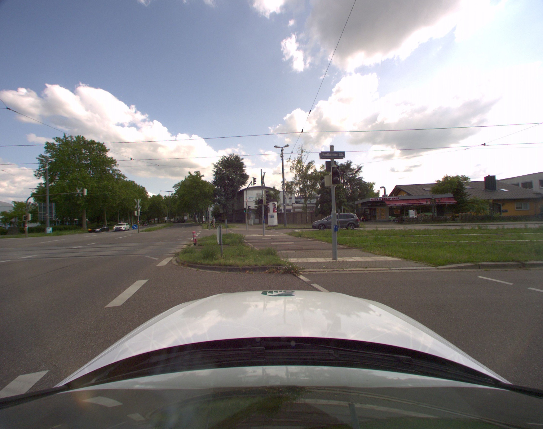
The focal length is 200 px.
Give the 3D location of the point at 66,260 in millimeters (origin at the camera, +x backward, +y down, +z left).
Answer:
(-8052, 1864, 8295)

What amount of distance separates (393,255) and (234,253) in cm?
553

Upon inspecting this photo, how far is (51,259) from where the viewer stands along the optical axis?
346 inches

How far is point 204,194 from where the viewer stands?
50.9 metres

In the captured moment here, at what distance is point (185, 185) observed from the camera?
155 ft

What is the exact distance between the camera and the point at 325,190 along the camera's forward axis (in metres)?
30.6

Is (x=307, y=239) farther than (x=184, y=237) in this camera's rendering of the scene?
No

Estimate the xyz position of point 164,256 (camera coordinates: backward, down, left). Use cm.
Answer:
(-834, 175, 454)

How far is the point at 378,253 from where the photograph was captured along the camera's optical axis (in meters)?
7.25

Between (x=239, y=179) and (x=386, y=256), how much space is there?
47.1m

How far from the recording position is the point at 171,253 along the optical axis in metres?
9.22

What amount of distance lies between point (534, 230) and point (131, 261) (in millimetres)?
22455

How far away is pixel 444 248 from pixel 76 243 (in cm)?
2274

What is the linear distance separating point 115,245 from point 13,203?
3625 inches

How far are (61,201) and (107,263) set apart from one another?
134 feet

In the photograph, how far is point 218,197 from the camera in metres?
52.9

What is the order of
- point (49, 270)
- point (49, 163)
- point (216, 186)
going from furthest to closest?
point (216, 186), point (49, 163), point (49, 270)

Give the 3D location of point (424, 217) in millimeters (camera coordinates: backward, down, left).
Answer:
(-27835, 526, -20426)

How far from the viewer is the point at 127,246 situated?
1227 centimetres

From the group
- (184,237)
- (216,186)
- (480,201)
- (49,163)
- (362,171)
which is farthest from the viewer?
(362,171)

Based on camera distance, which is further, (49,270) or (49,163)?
(49,163)

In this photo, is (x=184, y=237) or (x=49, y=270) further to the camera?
(x=184, y=237)

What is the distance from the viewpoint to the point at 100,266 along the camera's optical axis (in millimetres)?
6638
